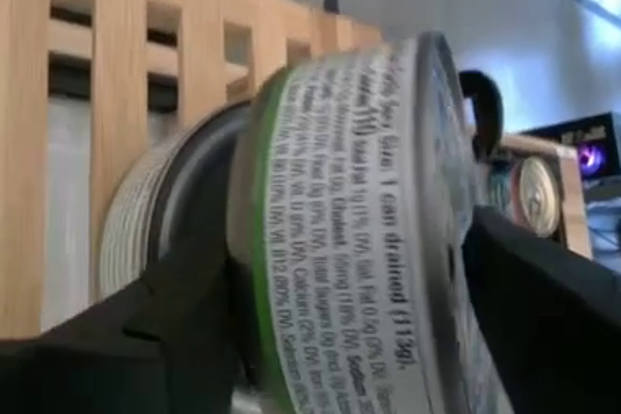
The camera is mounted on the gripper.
### How far are the tips of the gripper jaws from the green-and-white labelled tin at [352, 189]? In inches, please.
1.3 inches

